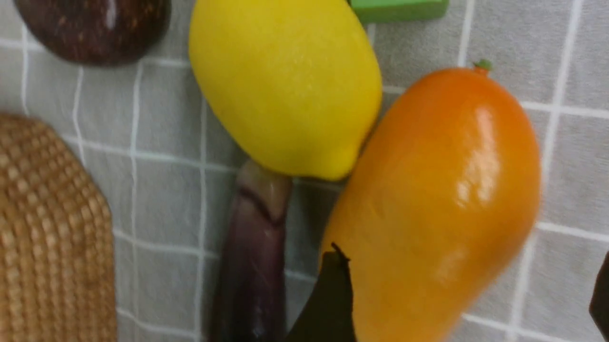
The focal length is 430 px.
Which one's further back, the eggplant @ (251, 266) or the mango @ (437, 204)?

The eggplant is further away.

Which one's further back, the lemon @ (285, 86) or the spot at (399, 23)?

The spot at (399, 23) is further away.

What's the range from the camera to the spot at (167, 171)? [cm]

22.9 cm or so.

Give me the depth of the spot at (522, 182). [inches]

Roughly 5.5 in from the viewpoint.

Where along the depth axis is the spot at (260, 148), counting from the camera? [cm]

Roughly 15.9 cm.

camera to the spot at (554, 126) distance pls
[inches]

The depth is 6.7 in.

